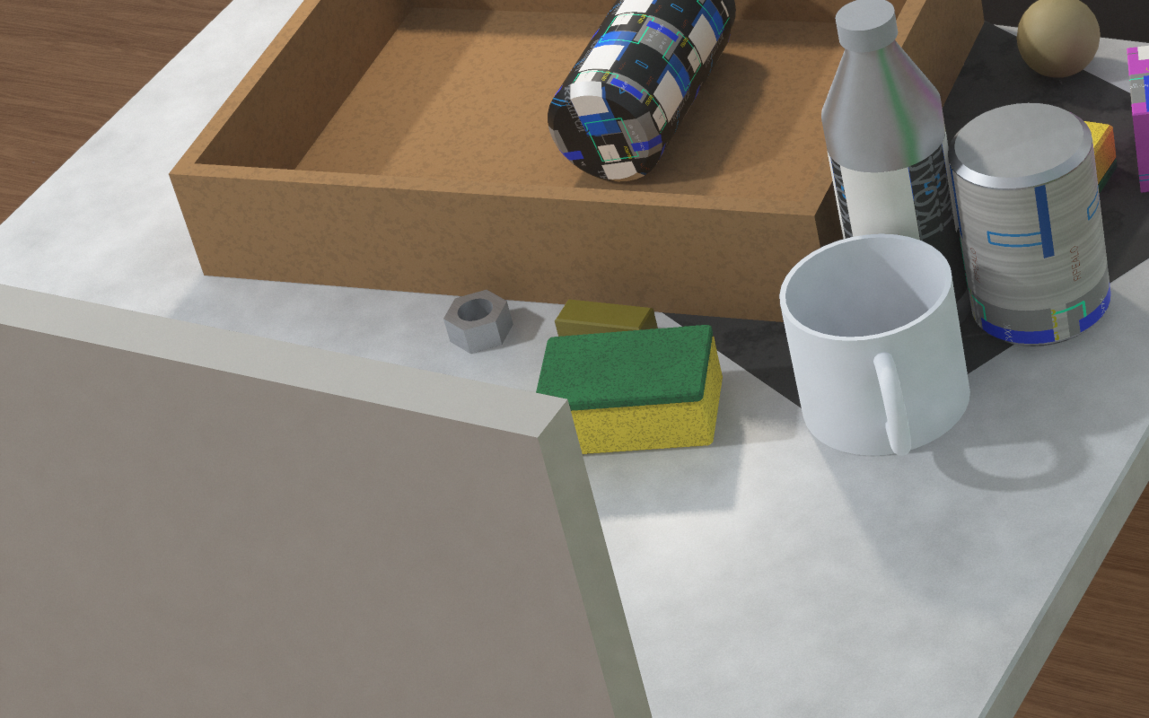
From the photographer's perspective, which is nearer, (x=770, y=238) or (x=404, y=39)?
(x=770, y=238)

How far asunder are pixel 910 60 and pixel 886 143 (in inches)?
1.78

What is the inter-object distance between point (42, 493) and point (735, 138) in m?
0.73

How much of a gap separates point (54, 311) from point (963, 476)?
57.9cm

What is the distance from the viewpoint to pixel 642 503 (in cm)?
153.8

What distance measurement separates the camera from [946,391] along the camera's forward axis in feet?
4.99

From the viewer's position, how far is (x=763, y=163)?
5.741 feet

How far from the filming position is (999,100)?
5.762 ft

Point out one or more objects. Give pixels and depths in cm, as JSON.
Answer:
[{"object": "ball", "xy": [1058, 37], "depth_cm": 172.9}, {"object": "bottle", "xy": [890, 142], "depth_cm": 151.6}]

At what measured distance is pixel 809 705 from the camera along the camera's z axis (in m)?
1.40

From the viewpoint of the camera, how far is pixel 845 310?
157.4 centimetres

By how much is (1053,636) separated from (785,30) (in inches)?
21.76

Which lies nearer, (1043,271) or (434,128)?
(1043,271)

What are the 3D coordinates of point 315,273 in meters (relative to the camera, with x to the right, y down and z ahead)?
(-0.152, -0.050, 1.746)

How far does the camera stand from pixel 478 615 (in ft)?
3.42

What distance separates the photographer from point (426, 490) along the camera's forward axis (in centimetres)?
101.2

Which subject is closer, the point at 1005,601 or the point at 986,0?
the point at 1005,601

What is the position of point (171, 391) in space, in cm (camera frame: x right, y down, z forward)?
(-14.2, 1.2, 105.1)
